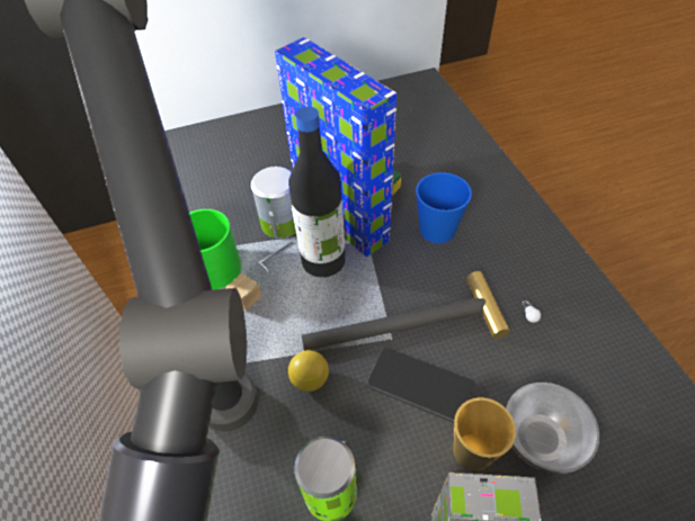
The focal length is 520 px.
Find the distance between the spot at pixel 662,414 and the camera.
709 millimeters

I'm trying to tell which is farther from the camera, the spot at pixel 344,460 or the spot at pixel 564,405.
the spot at pixel 564,405

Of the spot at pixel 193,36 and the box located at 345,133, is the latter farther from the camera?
no

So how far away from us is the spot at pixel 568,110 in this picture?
2477 millimeters

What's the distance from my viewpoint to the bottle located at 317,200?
725 millimeters

